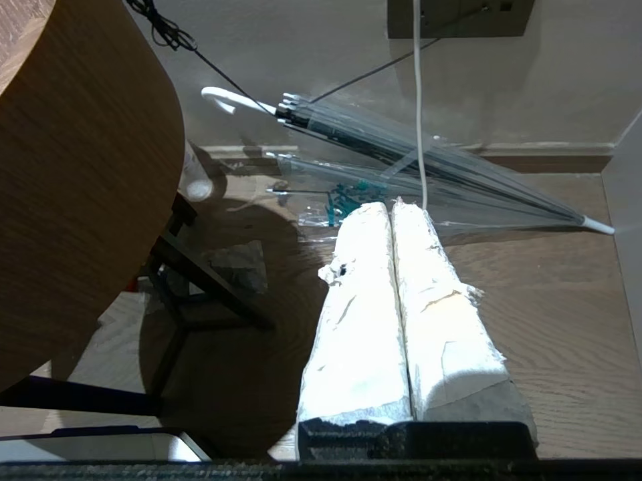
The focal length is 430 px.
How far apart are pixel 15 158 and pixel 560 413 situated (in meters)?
0.75

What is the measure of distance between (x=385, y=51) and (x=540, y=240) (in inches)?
17.06

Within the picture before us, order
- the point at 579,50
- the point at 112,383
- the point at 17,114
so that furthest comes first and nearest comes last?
the point at 112,383
the point at 579,50
the point at 17,114

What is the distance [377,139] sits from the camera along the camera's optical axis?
2.251 feet

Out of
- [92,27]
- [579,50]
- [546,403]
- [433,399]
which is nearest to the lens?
[433,399]

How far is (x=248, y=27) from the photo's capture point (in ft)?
1.90

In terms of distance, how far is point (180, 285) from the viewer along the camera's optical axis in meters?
0.79

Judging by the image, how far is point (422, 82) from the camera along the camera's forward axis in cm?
63.8

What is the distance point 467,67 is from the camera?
1.975 feet

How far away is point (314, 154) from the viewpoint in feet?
2.46

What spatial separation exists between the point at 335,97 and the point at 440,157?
193mm

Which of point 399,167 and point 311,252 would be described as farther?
point 311,252

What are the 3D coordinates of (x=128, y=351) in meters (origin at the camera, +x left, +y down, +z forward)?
(0.339, 0.197, 0.778)

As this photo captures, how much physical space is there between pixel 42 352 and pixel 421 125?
599mm

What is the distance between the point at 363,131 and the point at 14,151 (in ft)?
1.73

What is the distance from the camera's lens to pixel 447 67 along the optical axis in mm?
605

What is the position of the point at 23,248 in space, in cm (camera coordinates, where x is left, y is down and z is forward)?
(16.6, 0.5, 25.0)

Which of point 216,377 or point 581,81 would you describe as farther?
point 216,377

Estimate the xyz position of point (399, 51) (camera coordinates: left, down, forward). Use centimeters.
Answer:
(-10.8, -26.1, 58.6)

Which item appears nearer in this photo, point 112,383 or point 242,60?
point 242,60

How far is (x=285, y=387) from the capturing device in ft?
2.40

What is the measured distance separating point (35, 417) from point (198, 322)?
0.32 m

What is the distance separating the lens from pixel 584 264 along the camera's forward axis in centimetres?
72.2
